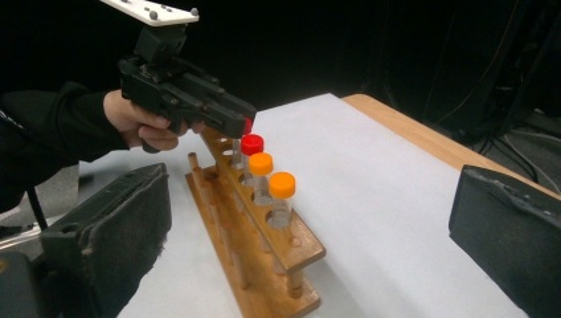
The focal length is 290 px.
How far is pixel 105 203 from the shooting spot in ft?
0.212

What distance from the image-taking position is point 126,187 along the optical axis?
72 millimetres

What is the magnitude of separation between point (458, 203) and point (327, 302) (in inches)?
8.99

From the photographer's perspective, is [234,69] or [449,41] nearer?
[234,69]

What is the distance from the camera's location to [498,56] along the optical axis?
3.953 ft

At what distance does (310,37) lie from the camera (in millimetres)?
1336

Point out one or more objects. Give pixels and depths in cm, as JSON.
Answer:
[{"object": "wooden tube rack", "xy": [256, 224], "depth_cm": 24.6}, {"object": "red-capped tube", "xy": [253, 143], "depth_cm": 25.4}]

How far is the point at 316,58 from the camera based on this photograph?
1.424m

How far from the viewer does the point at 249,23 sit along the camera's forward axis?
3.681 ft

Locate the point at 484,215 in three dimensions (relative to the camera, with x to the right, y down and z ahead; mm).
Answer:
(51, 14, 71)

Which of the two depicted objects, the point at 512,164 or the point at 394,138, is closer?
the point at 394,138

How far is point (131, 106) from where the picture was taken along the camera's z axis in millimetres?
294

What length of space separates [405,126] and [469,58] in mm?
980

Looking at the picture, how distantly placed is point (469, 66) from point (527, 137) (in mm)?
688

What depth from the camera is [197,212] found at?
14.57 inches

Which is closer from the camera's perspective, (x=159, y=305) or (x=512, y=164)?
(x=159, y=305)

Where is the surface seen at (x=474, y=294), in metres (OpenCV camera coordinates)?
(0.185, 0.130, 0.272)

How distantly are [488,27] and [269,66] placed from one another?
36.19 inches
